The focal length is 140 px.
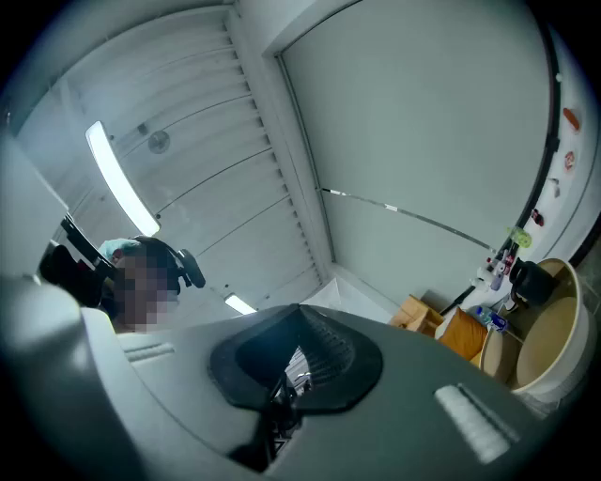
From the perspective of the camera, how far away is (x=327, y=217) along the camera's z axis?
2.226 m

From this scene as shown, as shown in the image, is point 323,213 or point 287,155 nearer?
point 287,155

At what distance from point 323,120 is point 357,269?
7.485 feet

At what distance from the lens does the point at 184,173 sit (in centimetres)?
120.1

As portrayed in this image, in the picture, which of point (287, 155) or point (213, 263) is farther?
point (213, 263)

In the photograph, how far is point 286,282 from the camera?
9.215 ft

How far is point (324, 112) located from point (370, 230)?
1.386 meters

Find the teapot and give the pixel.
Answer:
(527, 280)

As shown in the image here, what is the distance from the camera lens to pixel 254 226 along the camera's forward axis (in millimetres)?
1952

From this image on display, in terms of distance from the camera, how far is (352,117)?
0.945 meters

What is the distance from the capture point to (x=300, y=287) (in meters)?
3.166

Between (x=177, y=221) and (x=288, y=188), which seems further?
(x=288, y=188)

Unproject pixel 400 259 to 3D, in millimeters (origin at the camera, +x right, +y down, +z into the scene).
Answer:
(1170, 278, 1463)

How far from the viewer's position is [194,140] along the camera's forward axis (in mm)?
1123

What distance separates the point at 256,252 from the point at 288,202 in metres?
0.913

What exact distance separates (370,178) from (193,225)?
2014 mm

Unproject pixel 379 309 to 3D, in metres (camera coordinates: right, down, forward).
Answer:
(1.352, 1.263, 2.100)

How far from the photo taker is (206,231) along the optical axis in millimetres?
1587
